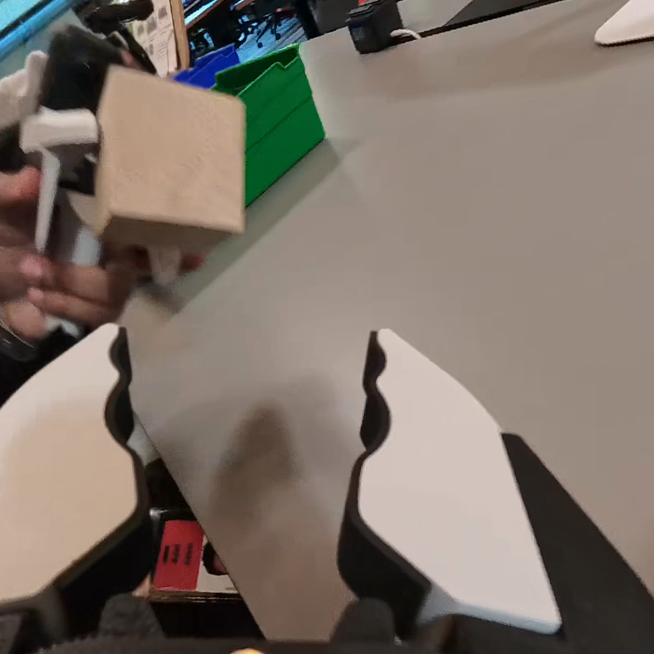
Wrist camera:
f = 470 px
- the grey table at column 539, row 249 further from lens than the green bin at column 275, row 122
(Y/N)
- N
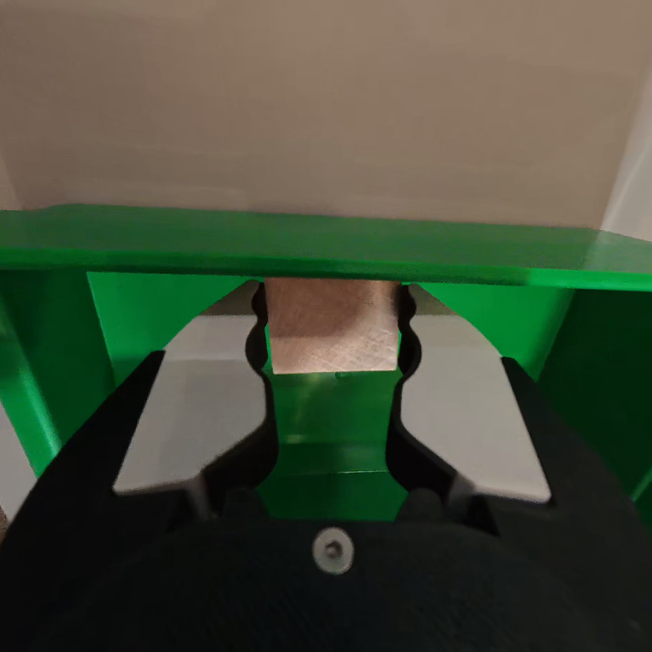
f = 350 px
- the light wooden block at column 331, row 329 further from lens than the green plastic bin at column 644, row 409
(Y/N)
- N
